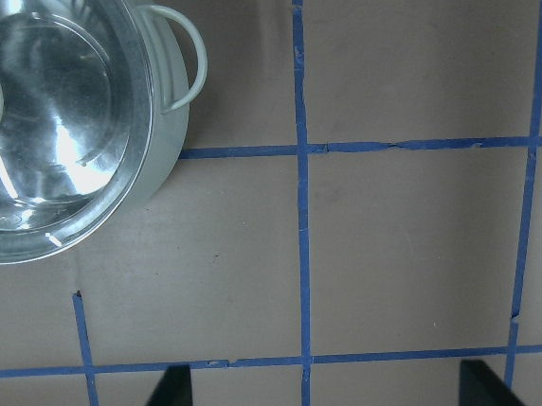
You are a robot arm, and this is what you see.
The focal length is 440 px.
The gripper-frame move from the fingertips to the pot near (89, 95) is 18.9 cm left, 13.6 cm up and 24.4 cm forward.
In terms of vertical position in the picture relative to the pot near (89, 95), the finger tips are further down.
